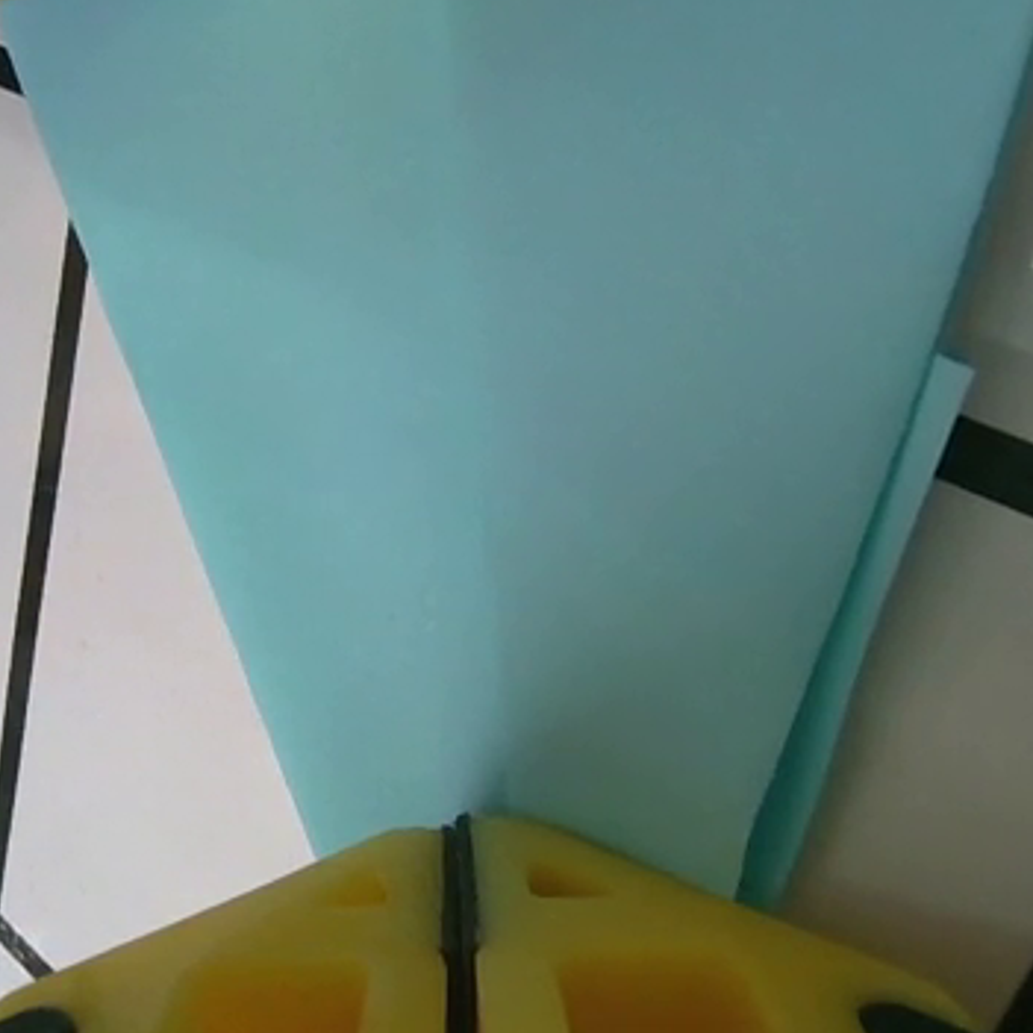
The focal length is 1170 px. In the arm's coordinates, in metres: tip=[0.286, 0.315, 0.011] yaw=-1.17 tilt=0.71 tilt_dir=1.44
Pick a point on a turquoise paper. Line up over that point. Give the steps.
Turquoise paper: pixel (528, 175)
Spot straight below the gripper: (477, 879)
Offset right in the picture ~ 0.008 m
Offset up in the picture ~ 0.055 m
Picture right, in the arm's axes = (cos(yaw), sin(yaw)) = (cos(-1.17), sin(-1.17)) = (0.390, -0.921)
Picture up, in the arm's axes = (-sin(yaw), cos(yaw)) = (0.921, 0.390)
Move = offset right * picture right + offset up * picture up = 0.008 * (0.390, -0.921) + 0.055 * (0.921, 0.390) = (0.054, 0.014) m
Goal = tip + move = (0.286, 0.315) + (0.054, 0.014) = (0.340, 0.329) m
Distance to move = sqrt(0.054**2 + 0.014**2) = 0.056 m
Lined up already (within 0.02 m)? 0.056 >= 0.02, so no
